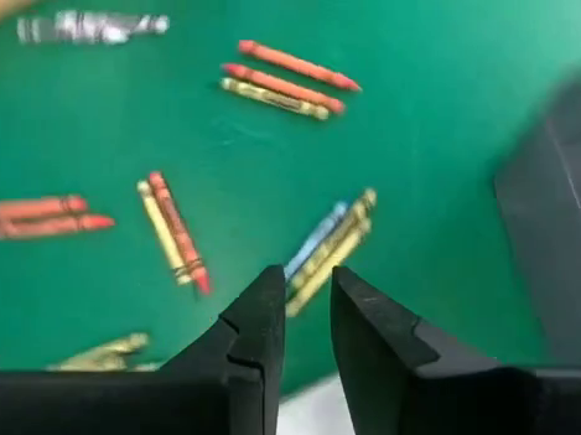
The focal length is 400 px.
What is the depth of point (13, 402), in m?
0.033
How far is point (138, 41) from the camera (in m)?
0.310
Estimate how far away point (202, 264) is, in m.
0.268
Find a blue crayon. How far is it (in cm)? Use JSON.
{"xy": [335, 217], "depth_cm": 26.1}
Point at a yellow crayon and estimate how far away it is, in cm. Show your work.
Location: (307, 109)
Endpoints: (222, 81), (327, 115)
Apparent size = sqrt((327 - 222)^2 + (115 - 81)^2) = 110 px
True size ≈ 8.1 cm
Distance from the camera = focal length * true size / apparent size = 400 * 8.1 / 110 = 29.5 cm
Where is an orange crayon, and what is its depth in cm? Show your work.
Location: (252, 48)
Endpoints: (239, 44), (359, 86)
Apparent size = sqrt((359 - 239)^2 + (86 - 44)^2) = 127 px
True size ≈ 9.5 cm
Distance from the camera = focal length * true size / apparent size = 400 * 9.5 / 127 = 29.9 cm
